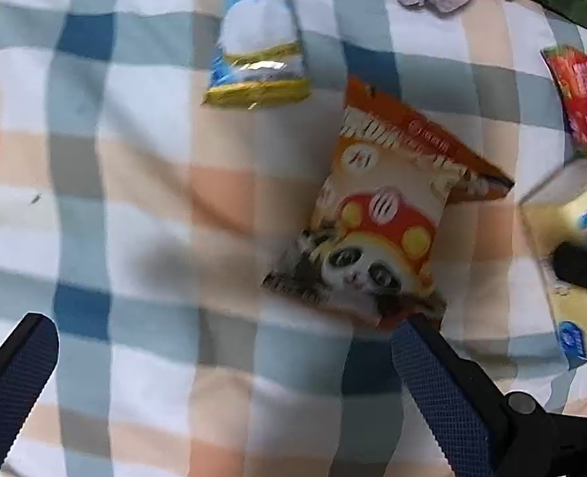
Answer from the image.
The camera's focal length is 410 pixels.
Compare the depth of the panda snack bag seen at x=379, y=223 and the spot at x=16, y=404; which is closer to the camera?
Answer:
the spot at x=16, y=404
Is the checked tablecloth seen at x=19, y=116 less than 8 cm away from where the picture was taken?
Answer:
nope
For this image, determine the depth of the spot at x=166, y=368. Answer in centimeters.
Answer:
19.3 cm
the depth at the spot at x=530, y=244? Answer in centimeters.
Answer:
20.7 cm
